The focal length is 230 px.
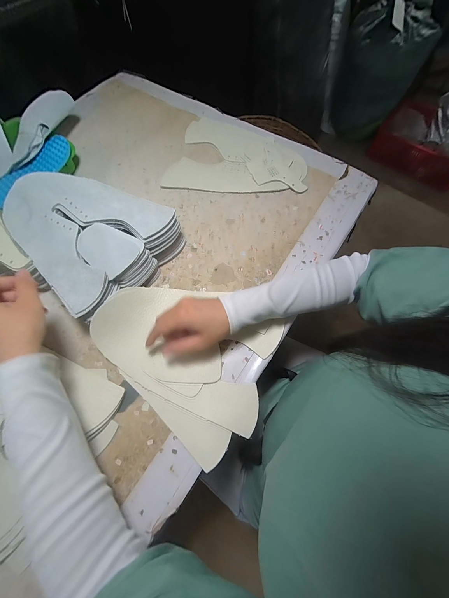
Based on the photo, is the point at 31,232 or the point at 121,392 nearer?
the point at 121,392

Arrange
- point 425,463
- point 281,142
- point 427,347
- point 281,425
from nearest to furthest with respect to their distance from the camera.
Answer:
point 425,463 < point 427,347 < point 281,425 < point 281,142

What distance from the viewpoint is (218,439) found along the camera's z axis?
0.309 m

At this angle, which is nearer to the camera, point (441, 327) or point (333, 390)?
point (441, 327)

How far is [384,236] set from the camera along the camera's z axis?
5.123 ft

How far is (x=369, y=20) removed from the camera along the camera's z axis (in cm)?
120.2

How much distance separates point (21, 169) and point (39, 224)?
171mm

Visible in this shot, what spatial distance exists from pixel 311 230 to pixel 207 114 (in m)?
0.383

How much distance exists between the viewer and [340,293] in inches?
13.25

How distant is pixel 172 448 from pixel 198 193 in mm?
439

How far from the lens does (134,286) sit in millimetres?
363

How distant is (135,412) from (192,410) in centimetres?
8.1

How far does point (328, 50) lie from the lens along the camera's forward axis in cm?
125.4

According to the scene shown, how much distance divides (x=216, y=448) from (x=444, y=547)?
0.776 feet

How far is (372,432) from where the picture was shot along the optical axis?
0.580ft

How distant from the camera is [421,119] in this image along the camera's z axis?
1.532 meters

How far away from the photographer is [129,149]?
1.673ft

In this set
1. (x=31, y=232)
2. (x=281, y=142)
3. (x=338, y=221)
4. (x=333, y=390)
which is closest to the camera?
(x=333, y=390)

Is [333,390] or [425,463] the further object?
[333,390]

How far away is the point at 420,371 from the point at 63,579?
334 mm

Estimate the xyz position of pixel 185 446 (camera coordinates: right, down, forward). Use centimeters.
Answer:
(-5.3, 19.8, 30.8)

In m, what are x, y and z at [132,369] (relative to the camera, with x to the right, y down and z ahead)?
(-0.135, 0.104, 0.339)

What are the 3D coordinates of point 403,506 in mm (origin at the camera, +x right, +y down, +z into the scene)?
(107, 124, 137)
